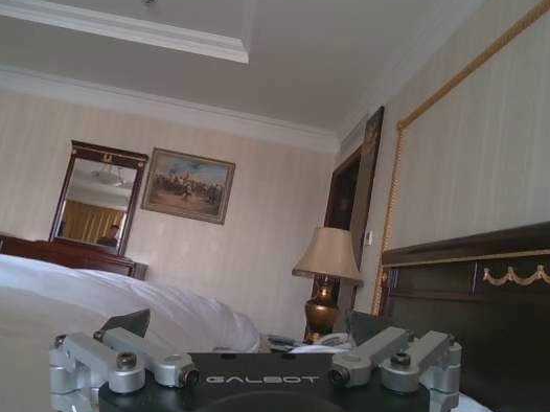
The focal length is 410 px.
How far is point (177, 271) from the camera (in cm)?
373.7
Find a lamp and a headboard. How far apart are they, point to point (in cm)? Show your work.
Lamp: pixel (327, 259), depth ≈ 241.9 cm
Headboard: pixel (491, 289), depth ≈ 123.6 cm
Gap in the image plane ≈ 21.7 cm
Depth gap = 241.9 - 123.6 = 118.3 cm
Distance = √(gap in the image plane² + depth gap²) = √(21.7² + 118.3²) = 120.3 cm
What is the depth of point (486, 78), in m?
1.589
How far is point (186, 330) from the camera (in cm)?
124.0
